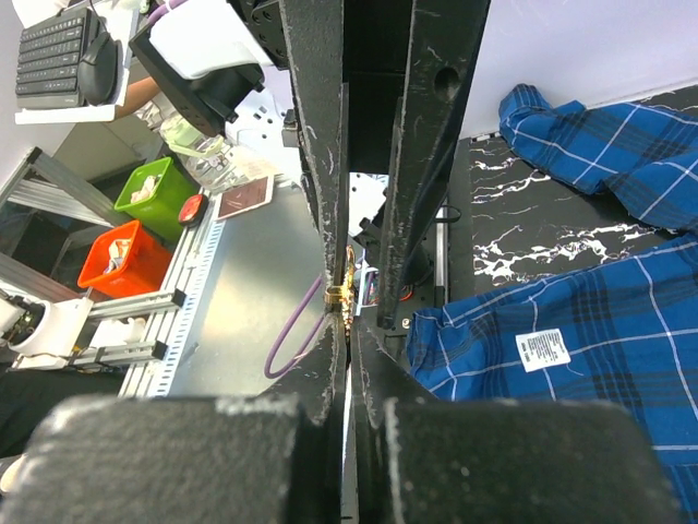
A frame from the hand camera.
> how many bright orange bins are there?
just one
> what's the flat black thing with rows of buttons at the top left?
it's a computer keyboard.
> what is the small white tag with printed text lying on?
blue plaid fabric
> Report the depth value at the spot @ (348, 293). In millimeters, please.
140 mm.
> Depth-wise, how much farther is the spot at pixel (85, 18) than the spot at pixel (80, 495), in millimeters?
608 mm.
